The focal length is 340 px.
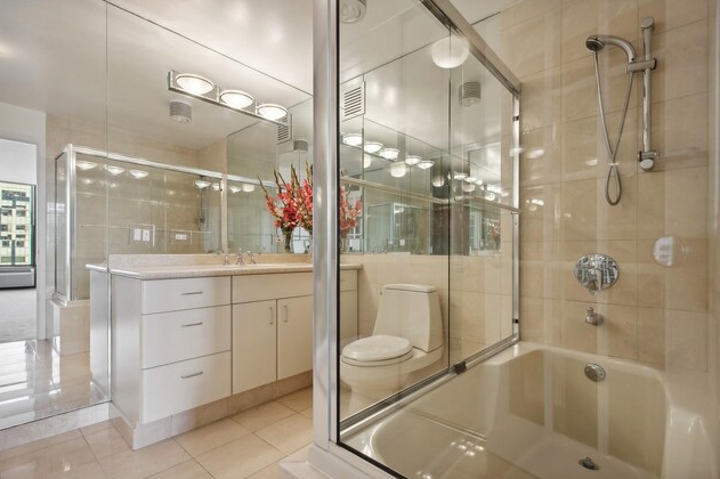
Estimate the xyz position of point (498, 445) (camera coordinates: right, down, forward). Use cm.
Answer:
(50, 75, 125)

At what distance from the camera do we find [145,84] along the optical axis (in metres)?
2.33

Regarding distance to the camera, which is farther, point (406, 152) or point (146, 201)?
point (146, 201)

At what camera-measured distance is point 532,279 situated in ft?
4.89

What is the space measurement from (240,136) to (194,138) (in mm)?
353

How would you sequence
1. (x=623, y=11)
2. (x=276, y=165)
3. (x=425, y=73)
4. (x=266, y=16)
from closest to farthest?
1. (x=623, y=11)
2. (x=425, y=73)
3. (x=266, y=16)
4. (x=276, y=165)

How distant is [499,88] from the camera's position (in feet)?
5.31

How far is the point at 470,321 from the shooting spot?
5.60 feet

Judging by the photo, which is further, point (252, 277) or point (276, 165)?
point (276, 165)

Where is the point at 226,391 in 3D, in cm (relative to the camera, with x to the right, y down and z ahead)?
(-77, 88, 199)

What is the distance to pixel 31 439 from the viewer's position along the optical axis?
5.79 feet

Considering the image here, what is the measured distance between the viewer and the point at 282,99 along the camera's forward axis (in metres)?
2.93

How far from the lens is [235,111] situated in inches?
108

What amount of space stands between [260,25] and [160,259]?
1684 mm

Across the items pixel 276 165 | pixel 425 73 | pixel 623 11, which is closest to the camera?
pixel 623 11

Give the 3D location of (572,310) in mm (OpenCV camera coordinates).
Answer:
(818, 275, 1327)

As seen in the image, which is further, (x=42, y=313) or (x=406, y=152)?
(x=42, y=313)

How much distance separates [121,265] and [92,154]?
0.77m

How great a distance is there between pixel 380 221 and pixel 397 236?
0.50 feet

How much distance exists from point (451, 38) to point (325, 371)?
1534mm

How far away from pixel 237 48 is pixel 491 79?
1769 millimetres

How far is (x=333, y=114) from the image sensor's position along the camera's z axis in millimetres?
1163

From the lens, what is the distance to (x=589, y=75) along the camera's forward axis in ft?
4.27
